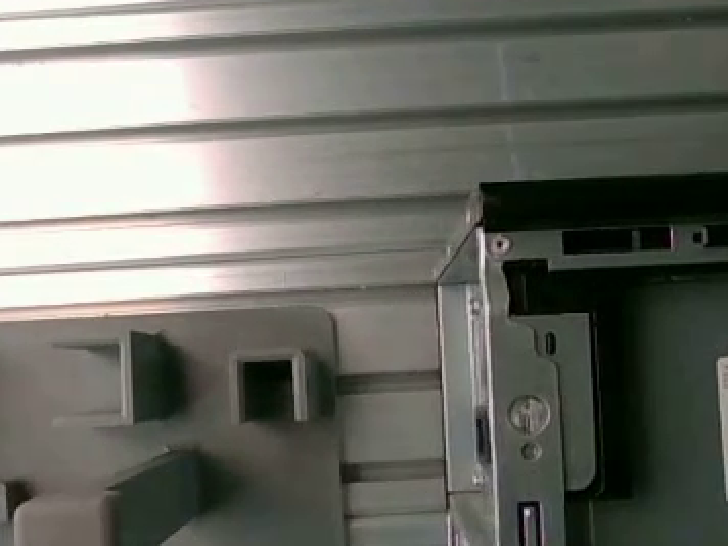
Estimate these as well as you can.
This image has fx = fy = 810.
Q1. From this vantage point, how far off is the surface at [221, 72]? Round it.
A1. 38 centimeters

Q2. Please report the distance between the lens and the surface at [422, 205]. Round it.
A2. 37 centimeters

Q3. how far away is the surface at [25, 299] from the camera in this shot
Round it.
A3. 37 centimeters

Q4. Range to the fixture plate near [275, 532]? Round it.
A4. 35 centimeters

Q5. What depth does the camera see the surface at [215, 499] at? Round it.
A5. 35 centimeters

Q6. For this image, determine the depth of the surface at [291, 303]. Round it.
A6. 37 centimeters

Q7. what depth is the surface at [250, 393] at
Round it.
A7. 34 centimeters

